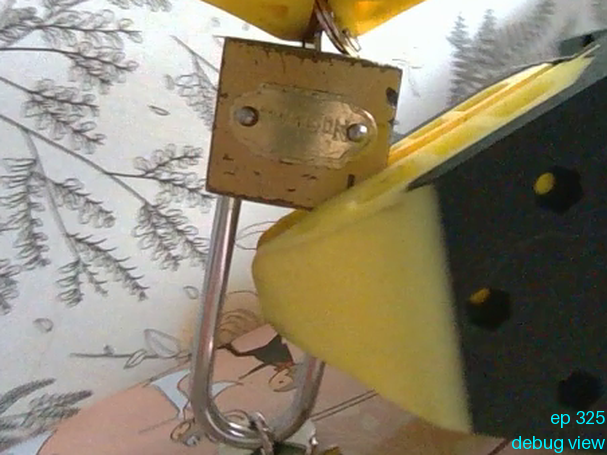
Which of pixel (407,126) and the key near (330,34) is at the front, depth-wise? the key near (330,34)
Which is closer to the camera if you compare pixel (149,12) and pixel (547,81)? pixel (547,81)
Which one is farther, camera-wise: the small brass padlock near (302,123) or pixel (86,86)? pixel (86,86)
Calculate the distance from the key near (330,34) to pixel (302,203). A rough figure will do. 0.03 meters
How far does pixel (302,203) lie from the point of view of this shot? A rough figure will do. 0.08 meters
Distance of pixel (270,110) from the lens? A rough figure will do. 0.08 meters
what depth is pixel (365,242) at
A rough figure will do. 0.07 meters
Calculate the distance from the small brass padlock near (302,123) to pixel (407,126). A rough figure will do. 0.12 meters
